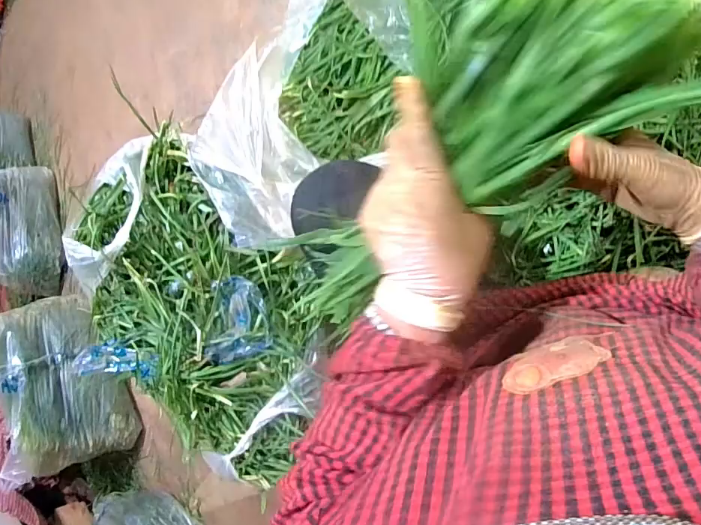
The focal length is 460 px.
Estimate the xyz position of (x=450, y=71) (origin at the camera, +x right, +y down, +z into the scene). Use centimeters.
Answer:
(6.4, -13.0, 28.9)

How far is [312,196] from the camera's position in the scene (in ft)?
1.599

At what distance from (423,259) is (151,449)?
159.0cm

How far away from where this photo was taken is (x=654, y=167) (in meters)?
0.232

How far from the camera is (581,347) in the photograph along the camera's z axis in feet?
0.943

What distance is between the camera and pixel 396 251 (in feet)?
1.055

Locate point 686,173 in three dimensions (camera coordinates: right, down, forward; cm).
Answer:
(21.2, -5.6, 23.4)

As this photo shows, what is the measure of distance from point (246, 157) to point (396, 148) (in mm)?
290

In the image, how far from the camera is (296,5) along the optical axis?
54.8 cm

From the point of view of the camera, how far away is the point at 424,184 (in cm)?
29.4

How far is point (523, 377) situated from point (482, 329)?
0.156 m

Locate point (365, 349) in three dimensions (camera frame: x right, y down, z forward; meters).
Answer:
(0.009, 0.061, 0.322)

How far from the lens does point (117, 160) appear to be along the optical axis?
67.0 centimetres

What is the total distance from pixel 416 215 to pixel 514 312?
196 millimetres

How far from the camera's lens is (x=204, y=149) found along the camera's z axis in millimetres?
556

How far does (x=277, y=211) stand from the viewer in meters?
0.667
